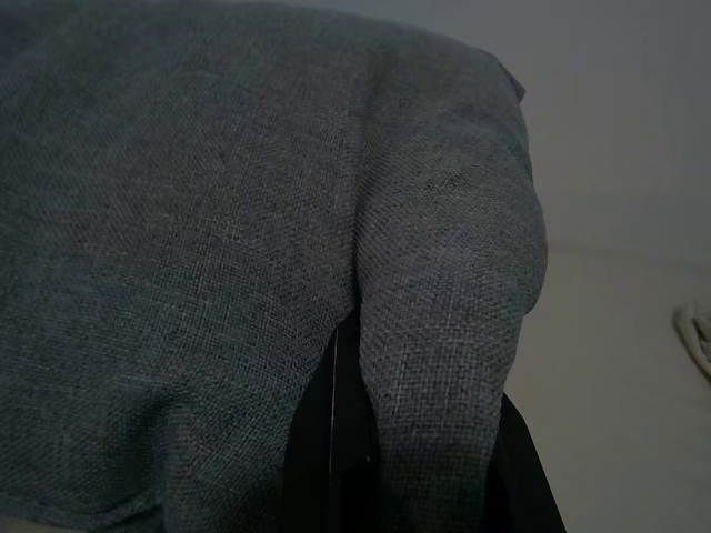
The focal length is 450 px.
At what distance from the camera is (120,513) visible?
83 mm

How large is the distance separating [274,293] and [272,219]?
0.78 inches

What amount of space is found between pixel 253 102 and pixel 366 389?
91mm

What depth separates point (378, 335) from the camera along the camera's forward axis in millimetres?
78

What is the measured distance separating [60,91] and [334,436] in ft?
0.420

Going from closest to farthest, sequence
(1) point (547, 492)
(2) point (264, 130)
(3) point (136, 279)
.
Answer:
1. (1) point (547, 492)
2. (3) point (136, 279)
3. (2) point (264, 130)

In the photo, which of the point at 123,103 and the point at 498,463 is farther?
the point at 123,103

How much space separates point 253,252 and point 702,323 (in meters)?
0.790

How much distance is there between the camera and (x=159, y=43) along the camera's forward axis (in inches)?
5.68

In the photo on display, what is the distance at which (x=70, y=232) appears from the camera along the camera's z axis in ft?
0.328

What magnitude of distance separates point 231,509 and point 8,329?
5.8cm

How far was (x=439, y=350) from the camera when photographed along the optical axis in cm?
7.0

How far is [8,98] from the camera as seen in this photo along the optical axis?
0.126 meters

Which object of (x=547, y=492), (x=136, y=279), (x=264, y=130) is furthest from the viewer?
(x=264, y=130)

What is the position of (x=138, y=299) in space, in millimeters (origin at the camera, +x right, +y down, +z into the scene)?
(-44, 8, 91)

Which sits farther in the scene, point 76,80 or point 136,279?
point 76,80

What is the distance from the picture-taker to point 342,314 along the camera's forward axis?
0.325ft

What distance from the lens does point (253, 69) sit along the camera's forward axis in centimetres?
13.8

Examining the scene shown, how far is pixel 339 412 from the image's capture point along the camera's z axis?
70 millimetres

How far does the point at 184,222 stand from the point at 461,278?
6.2 cm

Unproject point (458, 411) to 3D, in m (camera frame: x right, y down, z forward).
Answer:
(0.015, 0.022, 0.066)

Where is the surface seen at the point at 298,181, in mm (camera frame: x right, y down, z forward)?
(-15, -20, 114)
